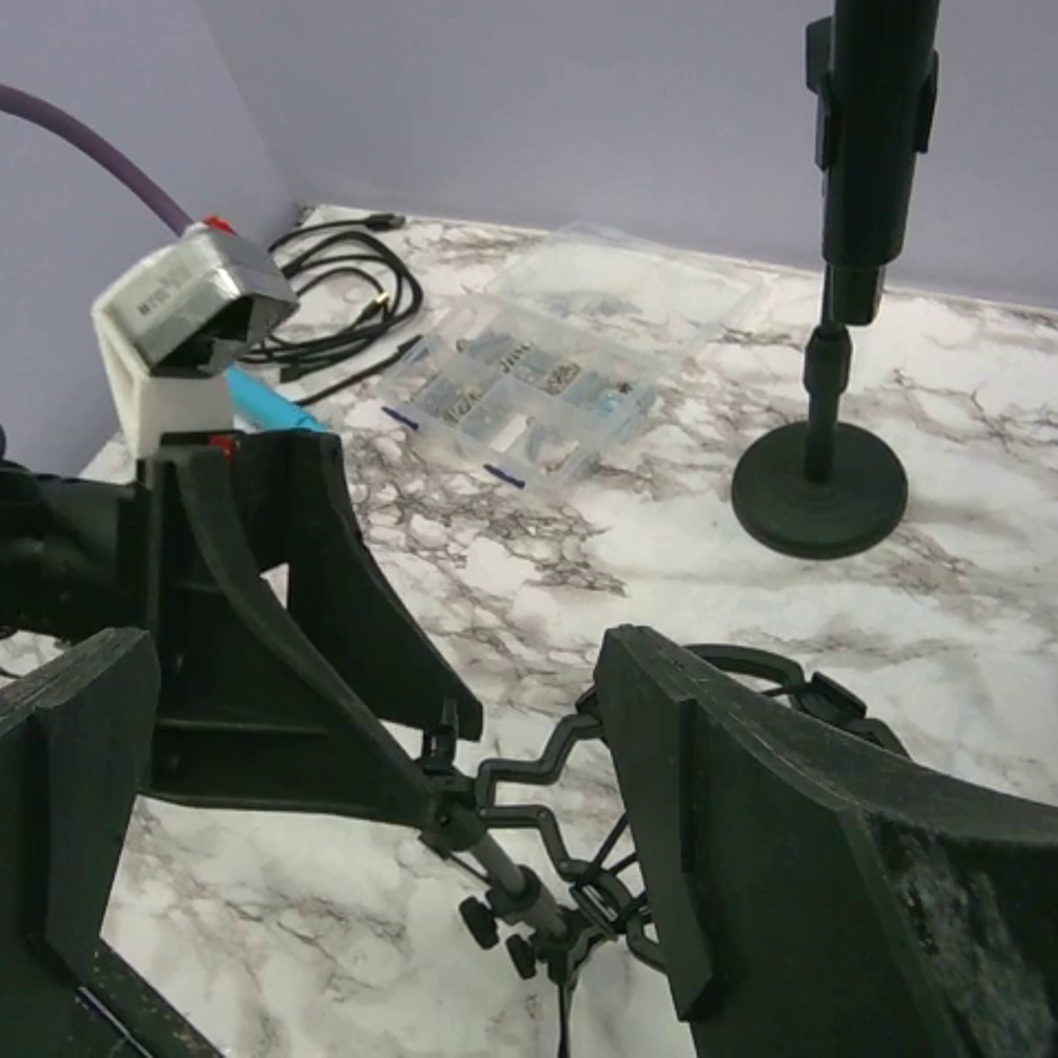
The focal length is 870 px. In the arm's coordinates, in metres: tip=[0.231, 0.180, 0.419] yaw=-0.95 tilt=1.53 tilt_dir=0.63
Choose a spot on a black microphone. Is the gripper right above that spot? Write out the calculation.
Black microphone: at (873, 65)
Going straight down, the gripper lands at: (637, 1017)
Offset right in the picture ≈ 0.163 m
Offset up in the picture ≈ 0.246 m
Picture right, in the arm's axes = (cos(yaw), sin(yaw)) = (cos(-0.95), sin(-0.95)) = (0.582, -0.813)
Picture up, in the arm's axes = (-sin(yaw), cos(yaw)) = (0.813, 0.582)
Move = offset right × picture right + offset up × picture up = 0.163 × (0.582, -0.813) + 0.246 × (0.813, 0.582) = (0.295, 0.011) m
Goal = tip + move = (0.231, 0.180) + (0.295, 0.011) = (0.526, 0.191) m
Distance to move = √(0.295² + 0.011²) = 0.295 m
Lined up (within 0.02 m)? 0.295 ≥ 0.02, so no
